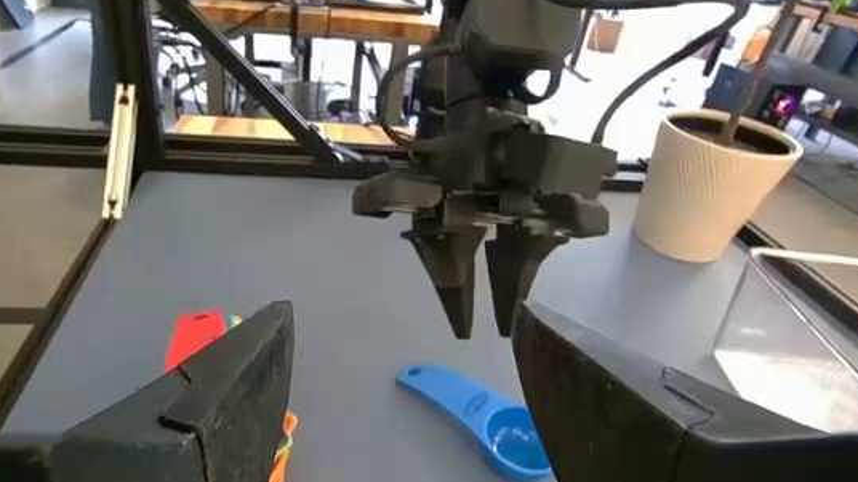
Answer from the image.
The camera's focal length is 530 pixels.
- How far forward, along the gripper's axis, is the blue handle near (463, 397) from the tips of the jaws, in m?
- About 0.218 meters.
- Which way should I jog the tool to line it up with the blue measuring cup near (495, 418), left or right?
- Right.
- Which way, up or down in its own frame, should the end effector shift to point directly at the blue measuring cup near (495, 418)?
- Down.
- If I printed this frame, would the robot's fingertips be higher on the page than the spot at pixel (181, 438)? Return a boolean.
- True.
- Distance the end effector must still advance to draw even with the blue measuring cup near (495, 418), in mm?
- About 199 millimeters.
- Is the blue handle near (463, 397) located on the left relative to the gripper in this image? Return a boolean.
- False
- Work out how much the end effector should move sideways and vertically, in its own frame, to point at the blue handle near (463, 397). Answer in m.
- 0.059 meters right / 0.178 meters down.
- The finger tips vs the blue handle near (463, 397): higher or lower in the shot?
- Higher.
